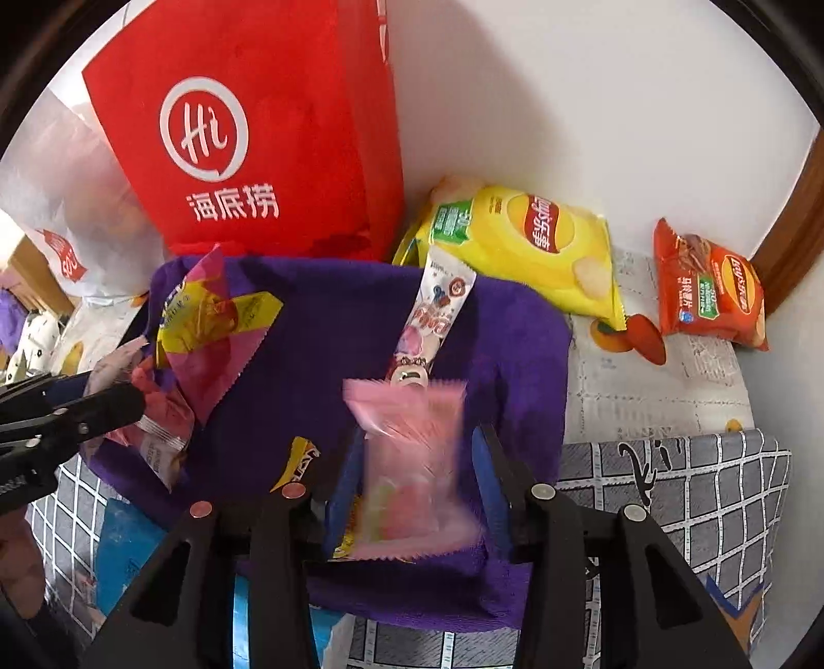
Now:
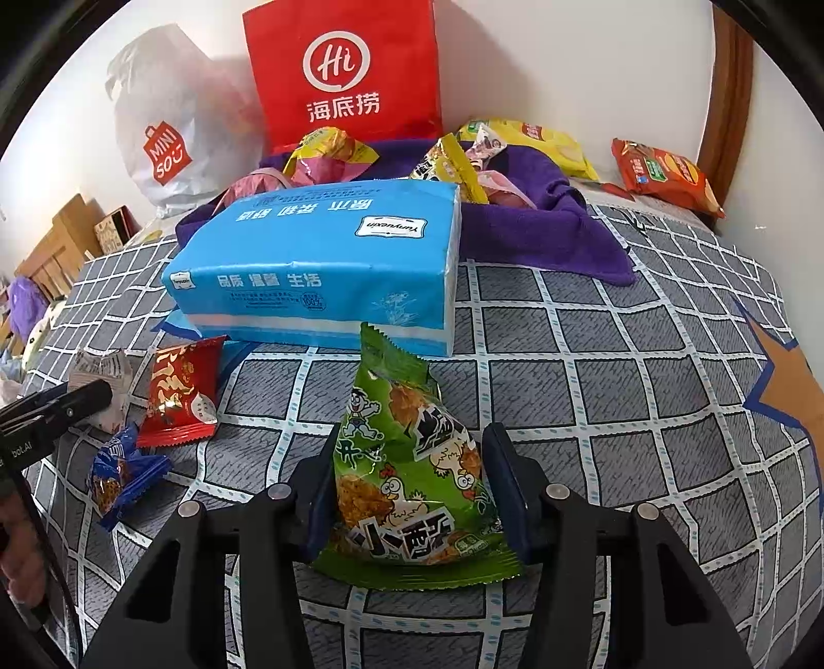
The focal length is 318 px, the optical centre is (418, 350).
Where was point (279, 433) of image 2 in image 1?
out of view
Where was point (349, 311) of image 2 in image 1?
out of view
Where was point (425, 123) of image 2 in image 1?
[351, 238]
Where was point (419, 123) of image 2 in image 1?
[342, 238]
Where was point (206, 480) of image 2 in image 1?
out of view
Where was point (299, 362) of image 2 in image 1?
out of view
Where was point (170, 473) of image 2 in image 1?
out of view
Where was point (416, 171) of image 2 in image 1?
hidden
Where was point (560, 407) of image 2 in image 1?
out of view
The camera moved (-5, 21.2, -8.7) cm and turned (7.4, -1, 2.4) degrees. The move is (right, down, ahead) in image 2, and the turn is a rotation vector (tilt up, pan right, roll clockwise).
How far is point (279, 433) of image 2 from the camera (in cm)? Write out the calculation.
In image 1: out of view, so can't triangulate
Depth: about 12.5 cm
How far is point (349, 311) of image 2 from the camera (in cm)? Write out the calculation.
In image 1: out of view, so can't triangulate
Depth: about 12.8 cm
